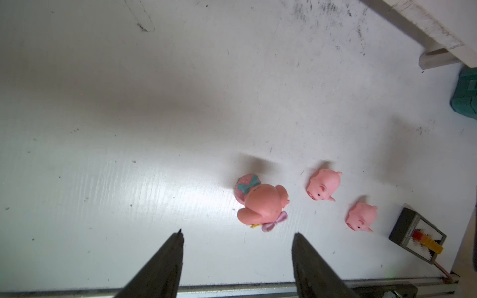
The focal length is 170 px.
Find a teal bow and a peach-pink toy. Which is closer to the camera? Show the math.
Teal bow: at (244, 187), depth: about 19.4 cm
Peach-pink toy: at (323, 184), depth: about 21.9 cm
Depths: 19.4 < 21.9
Closer: teal bow
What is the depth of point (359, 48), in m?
0.23
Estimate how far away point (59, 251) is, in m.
0.16
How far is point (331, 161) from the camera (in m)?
0.25
